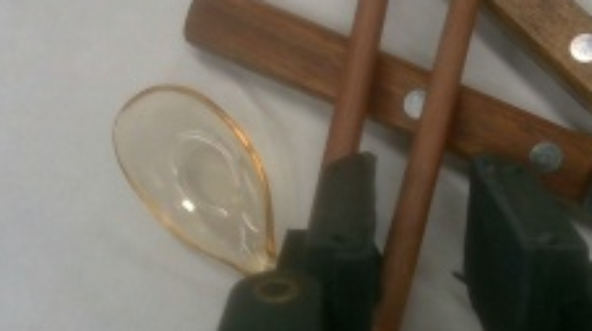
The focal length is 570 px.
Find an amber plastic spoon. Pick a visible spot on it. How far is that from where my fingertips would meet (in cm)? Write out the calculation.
Where the fingertips would meet: at (414, 192), depth ~ 11.2 cm
Amber plastic spoon: at (196, 170), depth ~ 13.5 cm
Ahead = object depth - fingertip depth = 13.5 - 11.2 = 2.3 cm
Right of the fingertips ~ -5.0 cm
Down from the fingertips ~ -0.4 cm
Distance = sqrt(ahead**2 + right**2 + down**2) = sqrt(2.3**2 + (-5.0)**2 + (-0.4)**2) = 5.5 cm
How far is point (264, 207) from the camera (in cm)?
12.6
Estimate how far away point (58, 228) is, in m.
0.139
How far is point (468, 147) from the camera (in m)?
0.101
